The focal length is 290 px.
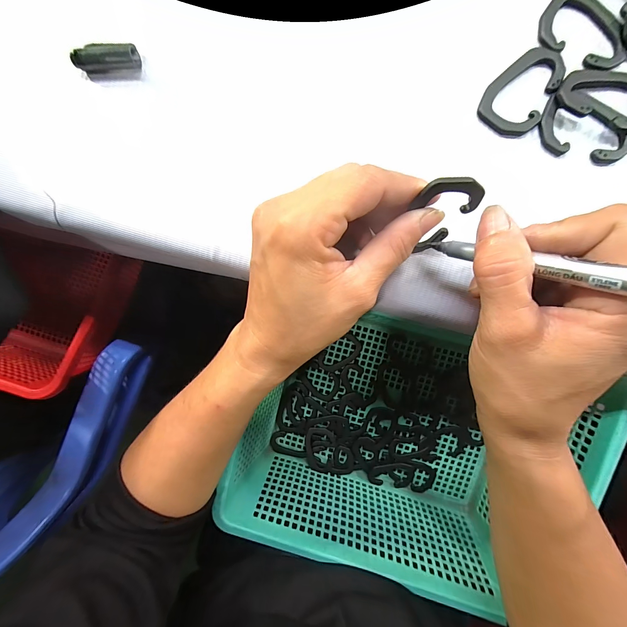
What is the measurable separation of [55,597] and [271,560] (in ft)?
0.528

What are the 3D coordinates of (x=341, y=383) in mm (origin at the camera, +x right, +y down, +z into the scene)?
(32, 82, 336)

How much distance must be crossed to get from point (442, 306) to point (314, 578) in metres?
0.241

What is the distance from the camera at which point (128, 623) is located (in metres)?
0.173

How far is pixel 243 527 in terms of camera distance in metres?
0.261

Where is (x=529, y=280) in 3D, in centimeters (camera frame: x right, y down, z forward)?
(9.0, -1.4, 12.0)

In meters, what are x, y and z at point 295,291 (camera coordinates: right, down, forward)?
(-0.008, -0.010, 0.127)

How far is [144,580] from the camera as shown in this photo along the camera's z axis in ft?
0.625

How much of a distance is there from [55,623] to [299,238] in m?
0.227

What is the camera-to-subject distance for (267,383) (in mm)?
157

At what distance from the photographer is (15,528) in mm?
339

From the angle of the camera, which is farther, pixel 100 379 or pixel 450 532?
pixel 100 379

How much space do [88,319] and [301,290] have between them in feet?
1.072

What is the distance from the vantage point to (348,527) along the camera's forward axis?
279mm

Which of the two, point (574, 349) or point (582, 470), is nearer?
point (574, 349)

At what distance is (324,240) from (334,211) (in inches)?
0.48

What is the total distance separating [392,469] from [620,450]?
20.1 cm

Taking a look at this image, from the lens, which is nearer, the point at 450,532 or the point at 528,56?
the point at 528,56

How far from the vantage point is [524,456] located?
0.458 ft

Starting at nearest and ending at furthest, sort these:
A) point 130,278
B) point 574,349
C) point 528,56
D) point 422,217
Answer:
point 574,349, point 422,217, point 528,56, point 130,278

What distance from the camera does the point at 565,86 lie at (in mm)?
163

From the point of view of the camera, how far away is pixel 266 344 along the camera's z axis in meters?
0.142

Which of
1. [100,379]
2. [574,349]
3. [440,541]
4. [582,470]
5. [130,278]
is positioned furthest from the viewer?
[130,278]
